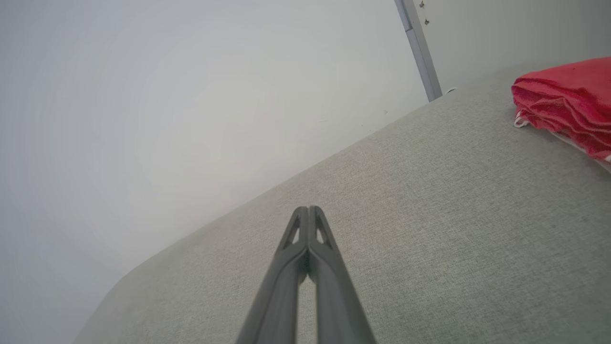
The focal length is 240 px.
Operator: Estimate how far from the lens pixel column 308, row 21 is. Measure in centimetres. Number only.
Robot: 49.9
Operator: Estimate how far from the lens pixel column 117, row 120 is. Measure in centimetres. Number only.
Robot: 55.1
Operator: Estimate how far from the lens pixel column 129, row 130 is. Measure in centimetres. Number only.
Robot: 56.2
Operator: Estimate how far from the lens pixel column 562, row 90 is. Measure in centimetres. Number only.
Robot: 19.0
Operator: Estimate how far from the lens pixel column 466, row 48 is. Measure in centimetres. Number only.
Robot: 54.1
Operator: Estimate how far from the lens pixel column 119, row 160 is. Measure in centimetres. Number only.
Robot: 58.3
